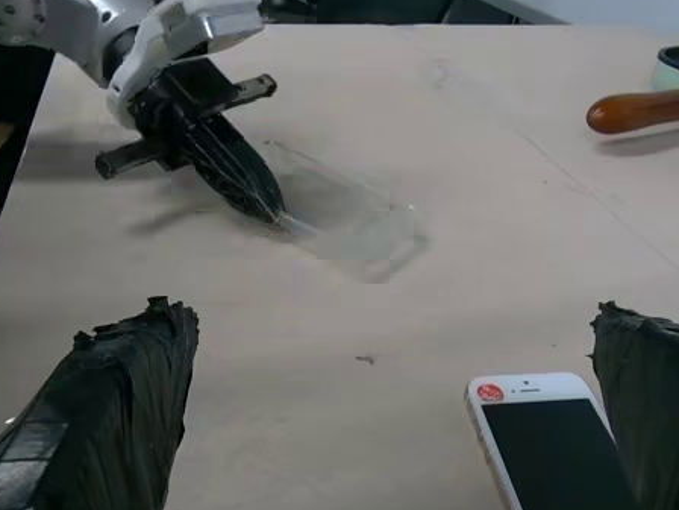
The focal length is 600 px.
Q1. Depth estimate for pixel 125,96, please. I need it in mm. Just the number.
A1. 347

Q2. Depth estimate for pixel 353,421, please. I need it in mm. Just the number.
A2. 243

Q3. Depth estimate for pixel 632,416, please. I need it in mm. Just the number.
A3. 87

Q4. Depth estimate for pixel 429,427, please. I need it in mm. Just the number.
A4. 242

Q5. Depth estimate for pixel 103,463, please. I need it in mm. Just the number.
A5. 65

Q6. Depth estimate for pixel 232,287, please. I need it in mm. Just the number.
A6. 310

